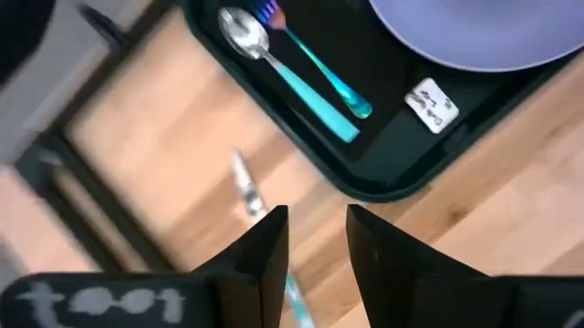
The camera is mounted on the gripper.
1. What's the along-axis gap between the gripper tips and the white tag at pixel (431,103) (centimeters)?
22.3 centimeters
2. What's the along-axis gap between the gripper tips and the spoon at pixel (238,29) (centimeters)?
27.3 centimeters
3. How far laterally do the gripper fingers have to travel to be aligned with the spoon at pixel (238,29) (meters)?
0.075 meters left
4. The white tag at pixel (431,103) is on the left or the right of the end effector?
right
